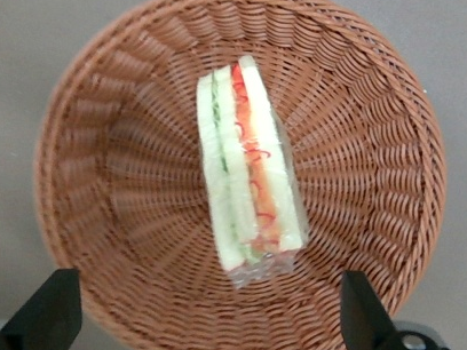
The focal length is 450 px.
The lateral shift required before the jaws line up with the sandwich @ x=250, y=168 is 1.5 centimetres right.
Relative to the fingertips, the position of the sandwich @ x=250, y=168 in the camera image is higher.
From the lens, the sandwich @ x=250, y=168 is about 26.4 centimetres away.
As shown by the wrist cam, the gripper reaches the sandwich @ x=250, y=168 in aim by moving up.
